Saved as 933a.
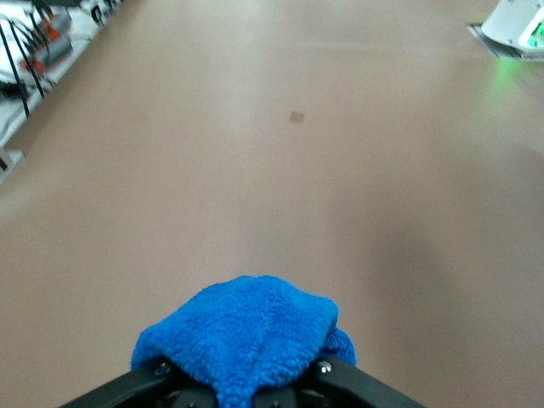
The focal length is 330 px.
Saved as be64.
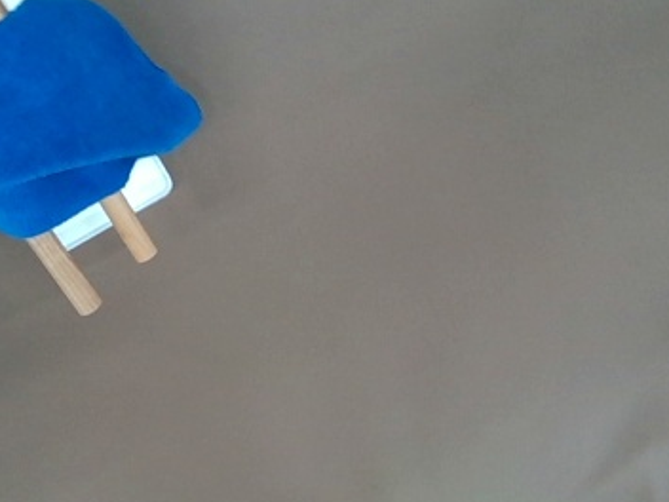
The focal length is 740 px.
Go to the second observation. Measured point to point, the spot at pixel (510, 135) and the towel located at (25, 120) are 14.8 inches apart.
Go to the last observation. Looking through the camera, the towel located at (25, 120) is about 14.3 inches away.
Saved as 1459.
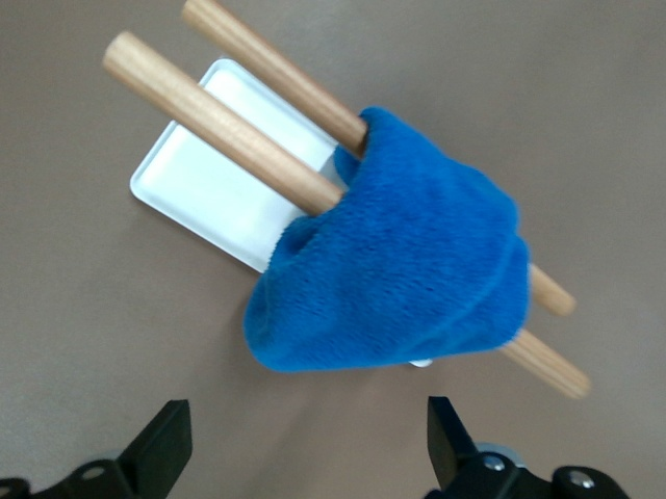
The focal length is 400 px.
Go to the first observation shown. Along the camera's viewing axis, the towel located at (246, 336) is 4.1 inches out.
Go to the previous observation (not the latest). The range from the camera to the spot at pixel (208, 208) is 21.5 inches.
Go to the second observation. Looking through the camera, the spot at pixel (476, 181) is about 23.8 inches away.
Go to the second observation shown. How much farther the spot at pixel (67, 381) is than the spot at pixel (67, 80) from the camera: 6.7 inches.
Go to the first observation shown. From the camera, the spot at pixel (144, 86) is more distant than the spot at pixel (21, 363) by 12.3 inches.
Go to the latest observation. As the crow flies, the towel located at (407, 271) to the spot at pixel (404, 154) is 1.8 inches.
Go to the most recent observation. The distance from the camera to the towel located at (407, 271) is 5.5 inches.
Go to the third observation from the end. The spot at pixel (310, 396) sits 4.2 inches from the camera.
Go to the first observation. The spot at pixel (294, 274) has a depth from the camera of 15.2 inches.
